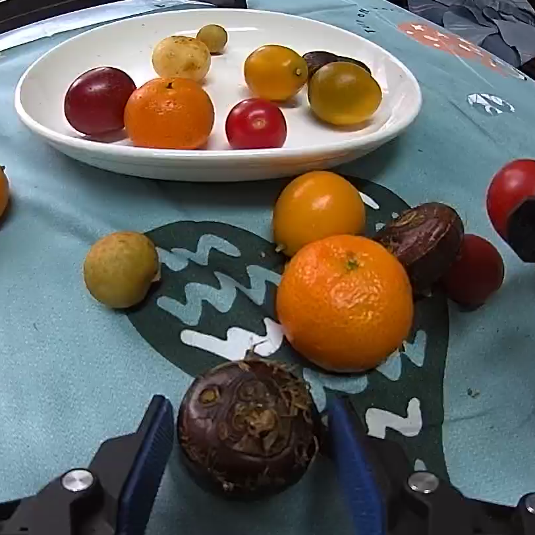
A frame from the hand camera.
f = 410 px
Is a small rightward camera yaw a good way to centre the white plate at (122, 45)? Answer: no
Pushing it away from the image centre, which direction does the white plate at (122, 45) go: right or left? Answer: left
